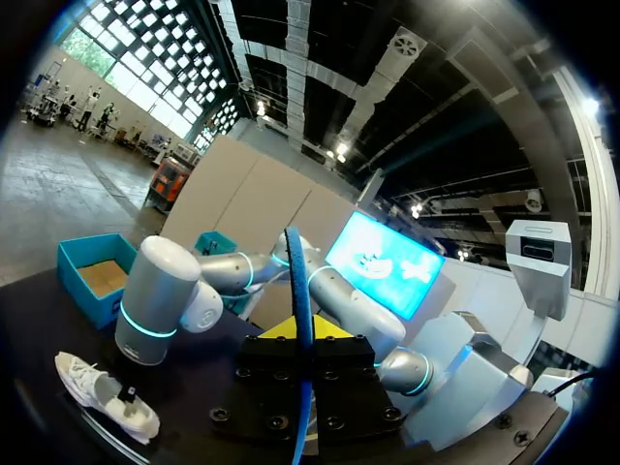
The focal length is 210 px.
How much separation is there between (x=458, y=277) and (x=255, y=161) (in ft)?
10.607

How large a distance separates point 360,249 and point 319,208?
63.9 centimetres

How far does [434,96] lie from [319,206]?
338.3 centimetres

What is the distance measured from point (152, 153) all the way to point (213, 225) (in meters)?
6.490

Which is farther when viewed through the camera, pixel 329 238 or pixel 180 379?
pixel 329 238

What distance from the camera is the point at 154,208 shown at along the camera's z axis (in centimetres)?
345.1

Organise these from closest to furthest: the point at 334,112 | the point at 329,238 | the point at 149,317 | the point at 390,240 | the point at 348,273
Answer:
the point at 149,317 < the point at 390,240 < the point at 348,273 < the point at 329,238 < the point at 334,112

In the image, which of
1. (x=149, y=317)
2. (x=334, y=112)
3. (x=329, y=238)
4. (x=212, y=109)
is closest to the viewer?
(x=149, y=317)

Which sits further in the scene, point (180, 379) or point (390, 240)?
point (390, 240)

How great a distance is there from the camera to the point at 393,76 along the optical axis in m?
2.648

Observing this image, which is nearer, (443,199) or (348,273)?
(348,273)

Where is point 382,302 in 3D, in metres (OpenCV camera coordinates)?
(0.673, 0.593, 1.714)

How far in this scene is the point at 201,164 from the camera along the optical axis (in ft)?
7.739

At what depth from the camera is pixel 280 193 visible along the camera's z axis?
2.253 metres

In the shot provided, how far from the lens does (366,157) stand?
6.251 metres

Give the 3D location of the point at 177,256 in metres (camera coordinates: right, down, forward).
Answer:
(-0.163, 0.023, 0.219)

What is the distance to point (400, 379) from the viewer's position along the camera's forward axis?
0.354m

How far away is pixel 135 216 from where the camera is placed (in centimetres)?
259.8

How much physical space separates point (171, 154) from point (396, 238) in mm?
4502

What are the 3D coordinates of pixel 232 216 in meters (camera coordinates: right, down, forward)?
(-0.894, -0.247, 2.286)

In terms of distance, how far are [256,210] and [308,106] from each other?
16.148 feet

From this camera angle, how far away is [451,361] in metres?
0.326

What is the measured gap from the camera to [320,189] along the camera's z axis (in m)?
2.214
